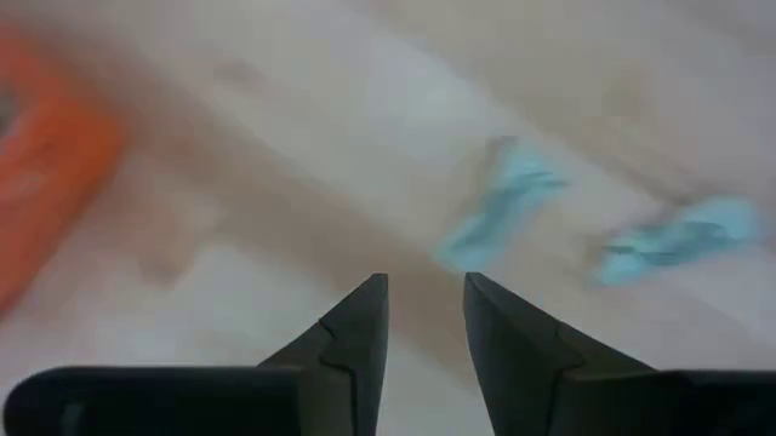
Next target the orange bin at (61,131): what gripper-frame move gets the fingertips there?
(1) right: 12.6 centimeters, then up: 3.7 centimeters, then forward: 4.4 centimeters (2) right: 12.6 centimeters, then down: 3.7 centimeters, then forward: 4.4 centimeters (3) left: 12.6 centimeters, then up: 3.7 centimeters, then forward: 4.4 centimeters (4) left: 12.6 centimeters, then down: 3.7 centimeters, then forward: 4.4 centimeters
(3)
